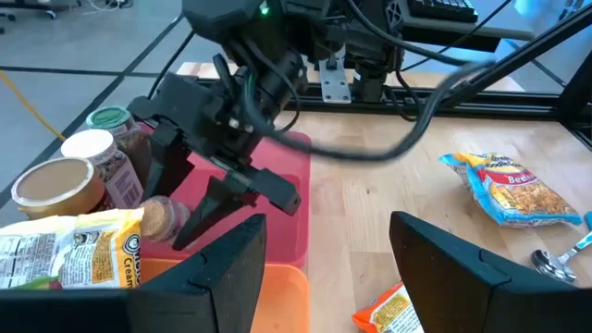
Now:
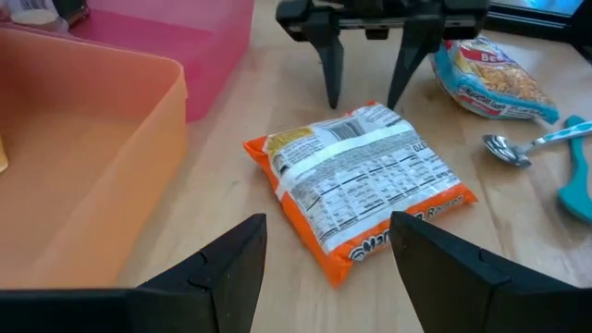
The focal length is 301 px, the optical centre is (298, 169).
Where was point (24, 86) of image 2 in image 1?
hidden
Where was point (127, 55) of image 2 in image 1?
hidden
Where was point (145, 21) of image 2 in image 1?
[207, 173]
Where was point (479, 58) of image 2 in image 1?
[507, 181]
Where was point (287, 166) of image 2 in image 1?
out of view
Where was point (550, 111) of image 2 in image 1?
[574, 218]
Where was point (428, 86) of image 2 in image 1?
[463, 200]
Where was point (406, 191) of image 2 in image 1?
out of view
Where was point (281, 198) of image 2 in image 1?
out of view
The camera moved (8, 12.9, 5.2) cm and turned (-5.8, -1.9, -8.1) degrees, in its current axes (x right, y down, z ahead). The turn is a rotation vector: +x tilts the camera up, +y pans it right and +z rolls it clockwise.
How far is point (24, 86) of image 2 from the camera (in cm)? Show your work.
Same point in image 1: hidden, so can't triangulate
Depth ≈ 22.7 cm
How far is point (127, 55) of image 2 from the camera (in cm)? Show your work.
Same point in image 1: hidden, so can't triangulate
Depth ≈ 20.4 cm
